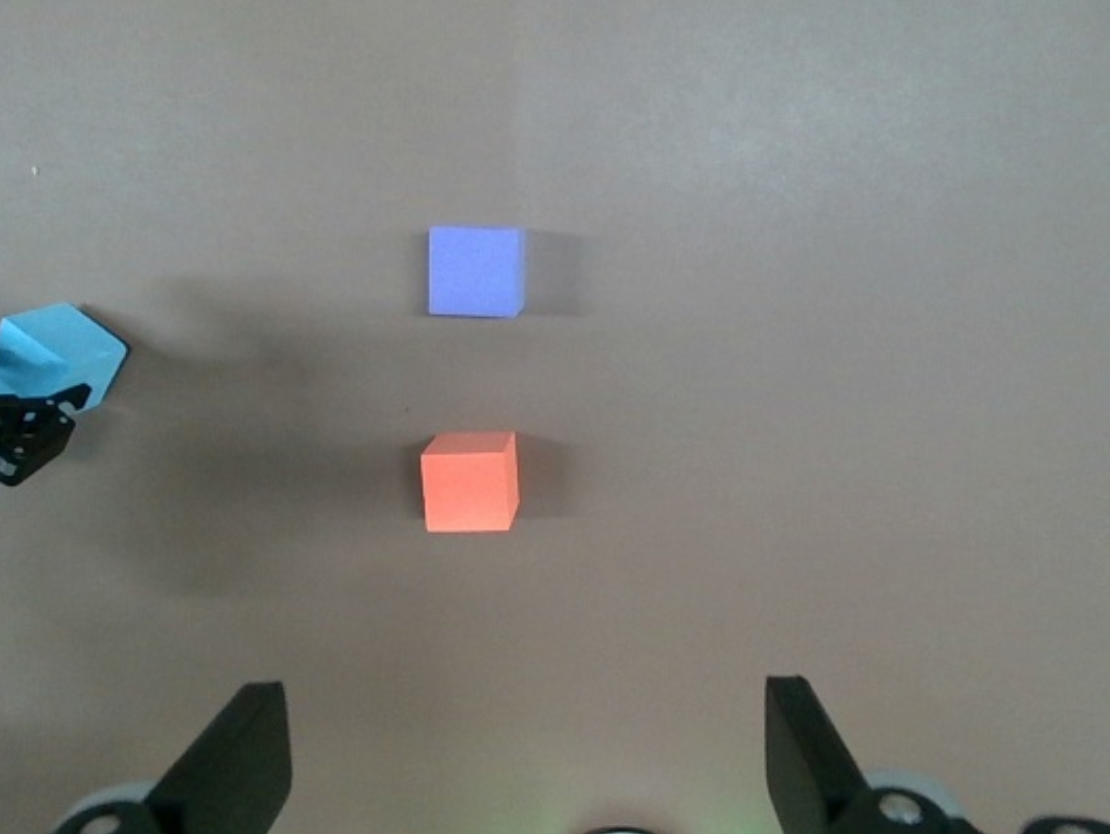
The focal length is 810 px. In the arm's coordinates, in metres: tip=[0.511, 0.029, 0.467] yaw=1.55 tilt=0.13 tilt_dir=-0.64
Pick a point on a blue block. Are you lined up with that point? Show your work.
Blue block: at (476, 262)
Spot straight below the gripper: (608, 339)
Error right in the picture ≈ -0.087 m
Error up in the picture ≈ 0.062 m
Picture right, in the arm's axes = (cos(yaw), sin(yaw)) = (cos(1.55), sin(1.55)) = (0.021, 1.000)
Picture up, in the arm's axes = (-sin(yaw), cos(yaw)) = (-1.000, 0.021)
Move = error right * picture right + error up * picture up = -0.087 * (0.021, 1.000) + 0.062 * (-1.000, 0.021) = (-0.064, -0.086) m
Goal = tip + move = (0.511, 0.029) + (-0.064, -0.086) = (0.447, -0.057) m
Distance to move = sqrt((-0.064)^2 + (-0.086)^2) = 0.107 m
Lined up (within 0.02 m)? 0.107 >= 0.02, so no
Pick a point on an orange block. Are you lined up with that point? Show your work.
Orange block: at (472, 478)
Spot straight below the gripper: (608, 339)
Error right in the picture ≈ -0.097 m
Error up in the picture ≈ -0.094 m
Picture right, in the arm's axes = (cos(yaw), sin(yaw)) = (cos(1.55), sin(1.55)) = (0.021, 1.000)
Picture up, in the arm's axes = (-sin(yaw), cos(yaw)) = (-1.000, 0.021)
Move = error right * picture right + error up * picture up = -0.097 * (0.021, 1.000) + (-0.094) * (-1.000, 0.021) = (0.092, -0.099) m
Goal = tip + move = (0.511, 0.029) + (0.092, -0.099) = (0.603, -0.070) m
Distance to move = sqrt(0.092^2 + (-0.099)^2) = 0.135 m
Lined up (within 0.02 m)? 0.135 >= 0.02, so no
